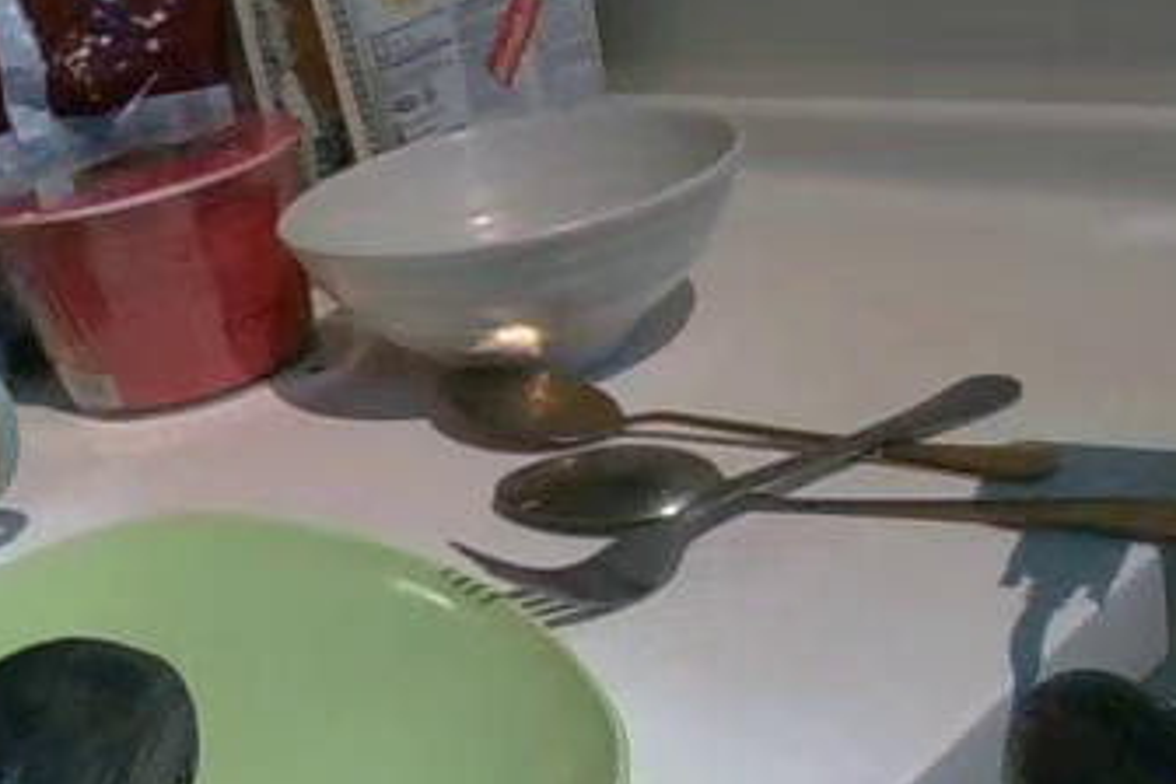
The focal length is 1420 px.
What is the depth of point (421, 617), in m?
0.34
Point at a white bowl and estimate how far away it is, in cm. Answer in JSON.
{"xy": [579, 229], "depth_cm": 41.4}
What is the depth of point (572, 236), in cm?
41.5
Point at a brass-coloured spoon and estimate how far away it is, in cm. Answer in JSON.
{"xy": [530, 407], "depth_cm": 44.5}
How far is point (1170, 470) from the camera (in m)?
0.36
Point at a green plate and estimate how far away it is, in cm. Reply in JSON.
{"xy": [414, 757], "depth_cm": 31.0}
